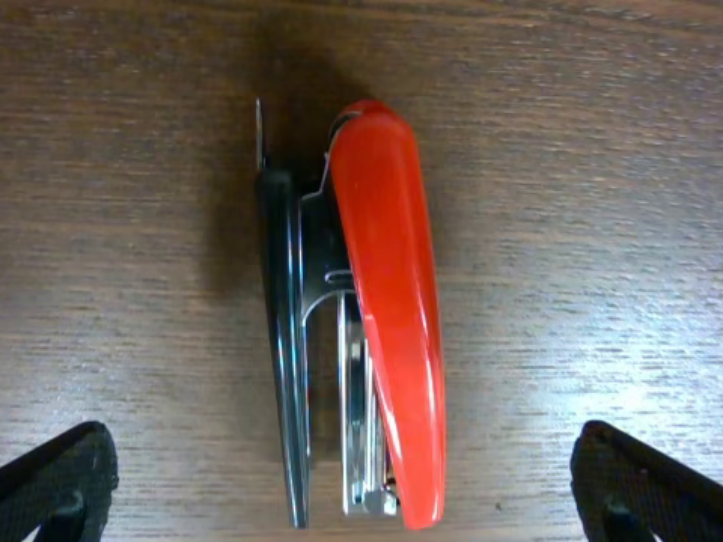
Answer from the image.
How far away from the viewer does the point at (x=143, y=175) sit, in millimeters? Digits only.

104

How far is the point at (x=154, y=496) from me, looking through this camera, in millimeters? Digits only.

139

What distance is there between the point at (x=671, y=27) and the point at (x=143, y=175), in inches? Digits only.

4.5

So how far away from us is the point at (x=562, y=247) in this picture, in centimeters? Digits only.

11.7

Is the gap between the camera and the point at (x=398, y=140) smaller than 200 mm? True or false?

True

